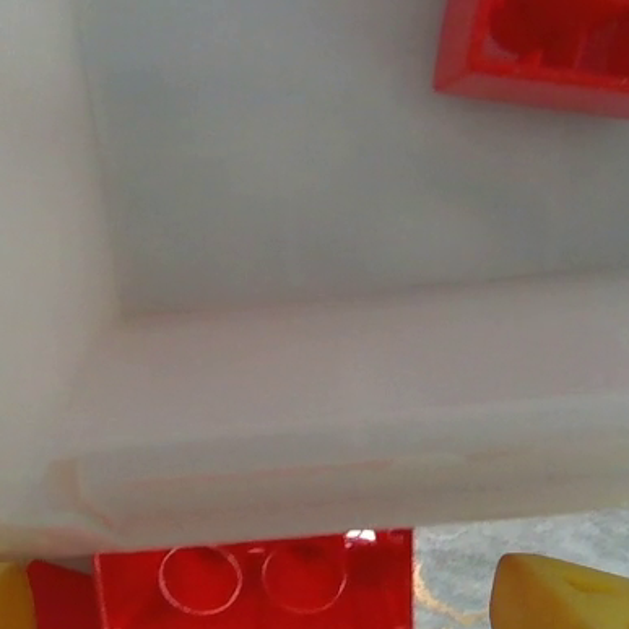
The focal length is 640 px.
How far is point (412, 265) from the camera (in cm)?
10.4
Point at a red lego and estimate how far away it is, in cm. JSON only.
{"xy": [309, 603], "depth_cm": 9.6}
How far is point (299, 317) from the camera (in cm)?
10.3
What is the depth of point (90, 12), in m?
0.096
